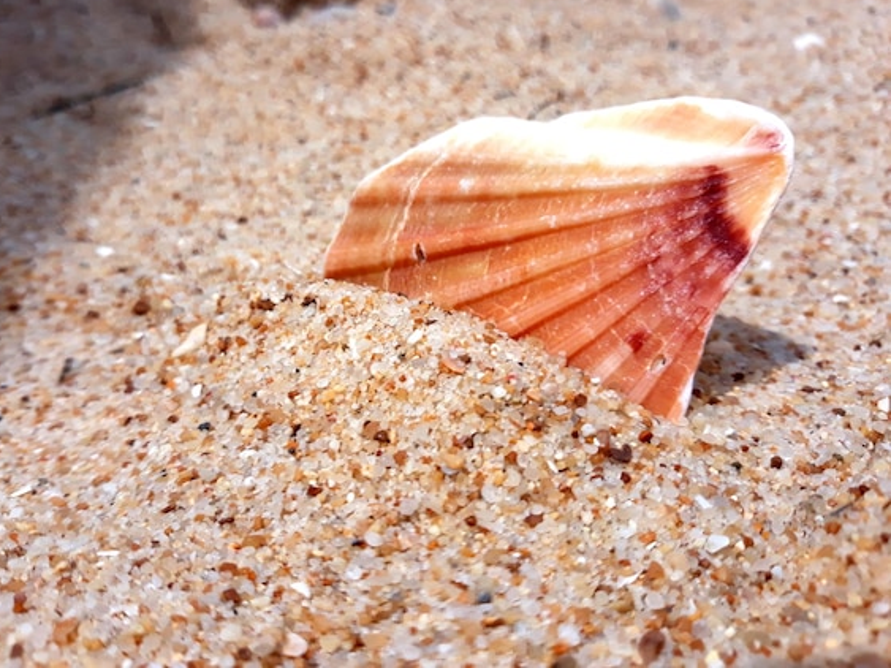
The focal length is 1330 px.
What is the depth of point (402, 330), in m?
0.111
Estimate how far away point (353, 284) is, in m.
0.118
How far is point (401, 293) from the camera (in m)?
0.115
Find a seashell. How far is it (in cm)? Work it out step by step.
Position in the image: (580, 230)
Edges: (333, 242), (766, 220)
Size in pixels = √((766 − 333)² + (242 − 220)²) = 434 px
Real size ≈ 3.5 cm
Distance from the camera = focal length × real size / size in pixels = 1330 × 3.5 / 434 = 10.7 cm
